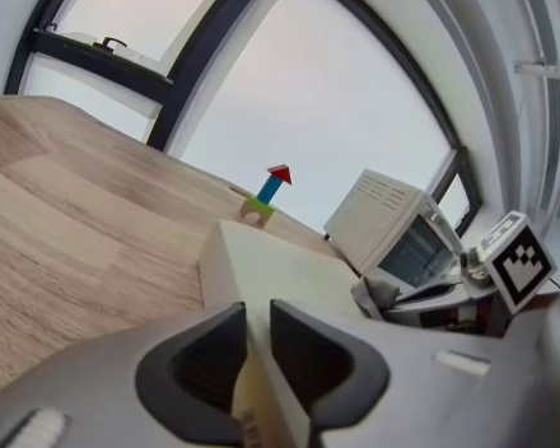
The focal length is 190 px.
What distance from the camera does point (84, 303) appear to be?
0.086 m

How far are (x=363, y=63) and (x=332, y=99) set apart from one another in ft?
0.903

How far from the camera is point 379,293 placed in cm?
22.1

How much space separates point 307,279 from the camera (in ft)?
0.619

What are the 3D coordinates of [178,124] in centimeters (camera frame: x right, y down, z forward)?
(-40.2, -40.7, 64.6)

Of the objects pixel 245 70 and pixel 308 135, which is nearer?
pixel 245 70

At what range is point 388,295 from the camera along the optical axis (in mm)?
212

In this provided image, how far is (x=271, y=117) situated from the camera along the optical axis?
770 mm

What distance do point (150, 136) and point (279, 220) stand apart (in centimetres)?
58.9

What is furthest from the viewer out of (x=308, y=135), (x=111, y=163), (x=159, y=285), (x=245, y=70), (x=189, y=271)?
(x=308, y=135)

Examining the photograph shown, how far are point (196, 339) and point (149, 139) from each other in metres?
0.793

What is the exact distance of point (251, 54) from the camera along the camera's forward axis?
2.048 feet

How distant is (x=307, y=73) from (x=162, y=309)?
0.970 meters

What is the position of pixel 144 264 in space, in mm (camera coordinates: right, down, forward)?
(-124, 39, 149)

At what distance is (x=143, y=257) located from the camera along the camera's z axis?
15.4cm

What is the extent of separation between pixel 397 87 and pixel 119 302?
52.73 inches

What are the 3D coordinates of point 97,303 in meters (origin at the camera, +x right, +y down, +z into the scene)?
(-0.124, 0.059, 0.093)

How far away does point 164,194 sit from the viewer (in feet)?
0.890

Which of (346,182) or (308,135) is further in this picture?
(346,182)

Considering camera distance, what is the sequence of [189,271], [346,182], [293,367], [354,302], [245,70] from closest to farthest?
[293,367] → [189,271] → [354,302] → [245,70] → [346,182]

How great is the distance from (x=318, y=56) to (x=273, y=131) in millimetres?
419

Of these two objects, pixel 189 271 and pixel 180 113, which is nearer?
pixel 189 271

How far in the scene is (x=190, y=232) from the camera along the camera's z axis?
9.29 inches
